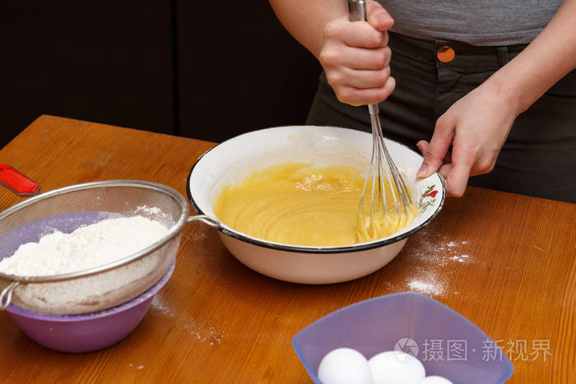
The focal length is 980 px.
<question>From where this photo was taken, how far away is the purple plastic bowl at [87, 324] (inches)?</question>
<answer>38 in.</answer>
